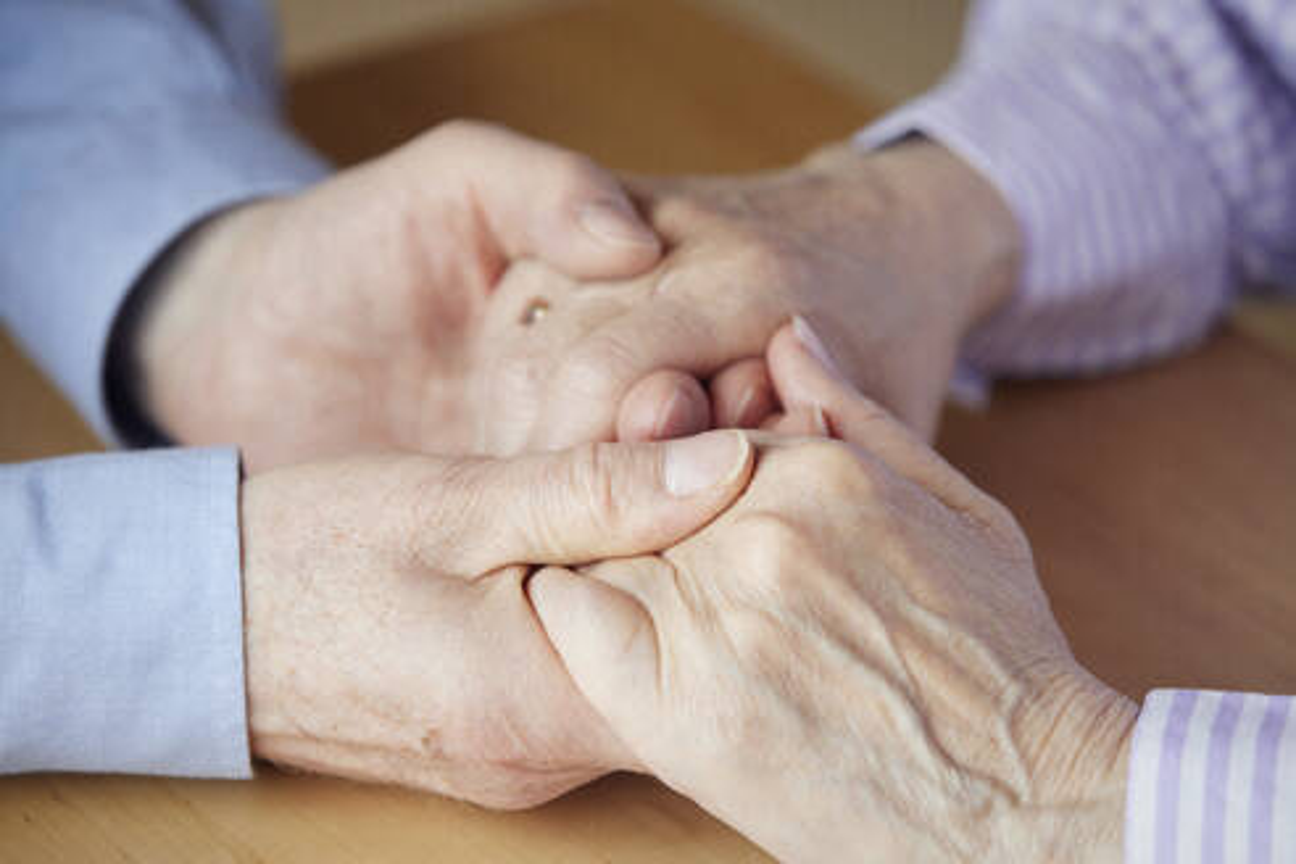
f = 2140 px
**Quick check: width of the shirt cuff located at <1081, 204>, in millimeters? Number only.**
100

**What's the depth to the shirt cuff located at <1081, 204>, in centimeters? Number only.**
60.7

